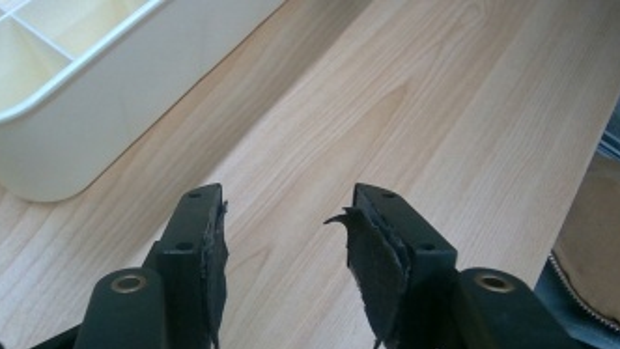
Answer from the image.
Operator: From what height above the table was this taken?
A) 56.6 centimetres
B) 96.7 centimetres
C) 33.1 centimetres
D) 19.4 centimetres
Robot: D
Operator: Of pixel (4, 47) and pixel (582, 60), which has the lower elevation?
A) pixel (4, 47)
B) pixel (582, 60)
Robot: B
